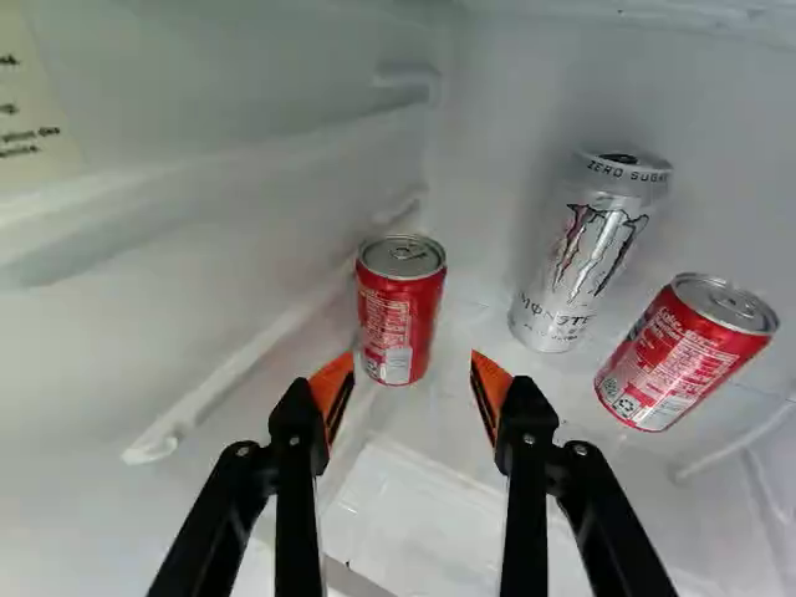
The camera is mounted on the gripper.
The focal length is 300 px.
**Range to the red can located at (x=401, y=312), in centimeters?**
It's 17.7 cm away.

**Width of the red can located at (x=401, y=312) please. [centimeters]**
Roughly 5.2 cm.

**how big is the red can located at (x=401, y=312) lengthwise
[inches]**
I'd say 4.3 in.

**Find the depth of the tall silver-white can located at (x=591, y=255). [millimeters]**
195 mm or so.

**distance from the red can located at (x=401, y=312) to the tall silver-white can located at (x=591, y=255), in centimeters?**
Just about 13.1 cm.

